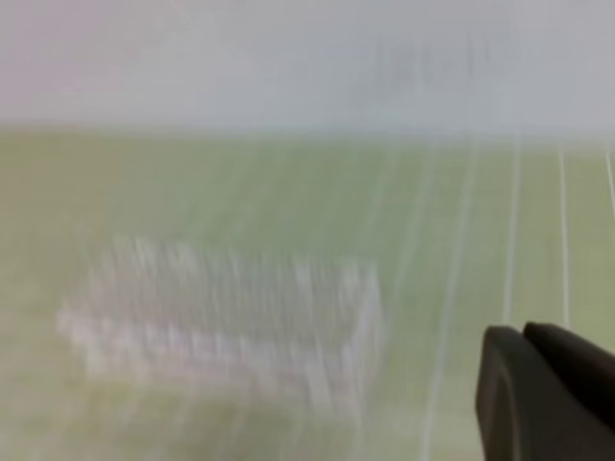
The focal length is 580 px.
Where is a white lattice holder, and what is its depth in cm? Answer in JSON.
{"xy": [328, 381], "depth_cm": 40.3}
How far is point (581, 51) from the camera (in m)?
0.605
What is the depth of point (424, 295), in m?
0.508
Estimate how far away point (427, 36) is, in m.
0.637
